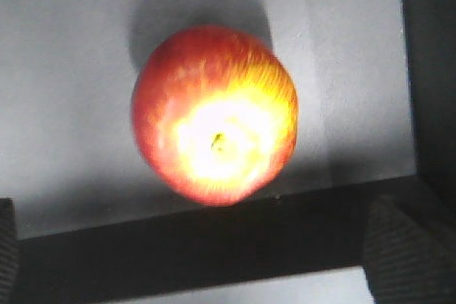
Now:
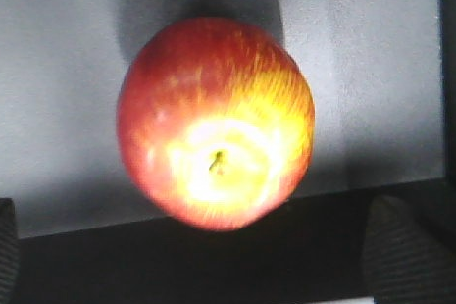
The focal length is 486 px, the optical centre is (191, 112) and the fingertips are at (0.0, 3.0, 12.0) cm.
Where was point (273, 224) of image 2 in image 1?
[264, 212]
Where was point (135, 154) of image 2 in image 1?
[149, 134]
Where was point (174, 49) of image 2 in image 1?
[181, 47]
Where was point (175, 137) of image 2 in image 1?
[183, 117]
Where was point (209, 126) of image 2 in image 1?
[211, 108]
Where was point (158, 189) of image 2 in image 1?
[167, 165]
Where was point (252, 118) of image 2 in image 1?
[246, 101]
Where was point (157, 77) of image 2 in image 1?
[167, 70]
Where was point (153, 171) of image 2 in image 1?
[164, 148]
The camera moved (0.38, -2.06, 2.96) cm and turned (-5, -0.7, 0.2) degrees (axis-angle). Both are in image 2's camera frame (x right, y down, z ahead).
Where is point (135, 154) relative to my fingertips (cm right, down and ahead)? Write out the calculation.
In image 1: (149, 134)
Lens distortion: small
Corrected for the turn = (149, 134) rotated by (5, 0.7, -0.2) degrees = (155, 92)
Parallax in y = 92 - 154 = -62 px
Pixels from centre = 92 - 112 = -20 px
Depth = (focal length × move down - pixels from centre × move ahead) / parallax = (486 × (-2.06) - (-20) × 2.96) / (-62) = (-1001.16 - (-59.2)) / (-62) = -941.96 / (-62) = 15.2 cm
Right of the camera = (x - centre x) × depth / focal length = (135 - 191) × 15.2 / 486 = -1.8 cm
Down from the camera = (y - centre y) × depth / focal length = (154 - 112) × 15.2 / 486 = 1.3 cm
Offset = (right, down, depth) - fingertips = (-1.8, 1.3, 15.2) - (0.0, 3.0, 12.0) = (-1.8, -1.7, 3.2) cm
Between the fingers? no
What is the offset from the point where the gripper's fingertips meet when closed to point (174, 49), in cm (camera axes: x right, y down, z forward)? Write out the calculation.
In image 1: (181, 47)
Lens distortion: small
Corrected for the turn = (181, 47) rotated by (5, 0.7, -0.2) degrees = (187, 3)
Parallax in y = 3 - 49 = -46 px
Pixels from centre = 3 - 112 = -109 px
Depth = (focal length × move down - pixels from centre × move ahead) / parallax = (486 × (-2.06) - (-109) × 2.96) / (-46) = (-1001.16 - (-322.64)) / (-46) = -678.52 / (-46) = 14.8 cm
Right of the camera = (x - centre x) × depth / focal length = (174 - 191) × 14.8 / 486 = -0.5 cm
Down from the camera = (y - centre y) × depth / focal length = (49 - 112) × 14.8 / 486 = -1.9 cm
Offset = (right, down, depth) - fingertips = (-0.5, -1.9, 14.8) - (0.0, 3.0, 12.0) = (-0.5, -4.9, 2.8) cm
Between the fingers? no
